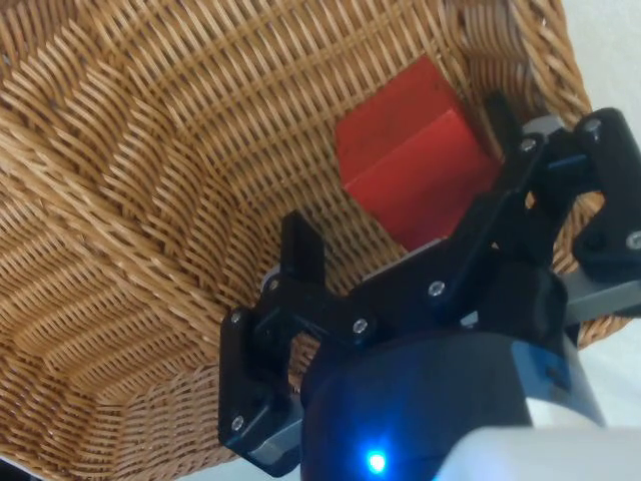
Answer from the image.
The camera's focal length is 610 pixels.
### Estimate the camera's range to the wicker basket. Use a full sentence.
The distance from the camera to the wicker basket is 270 millimetres.

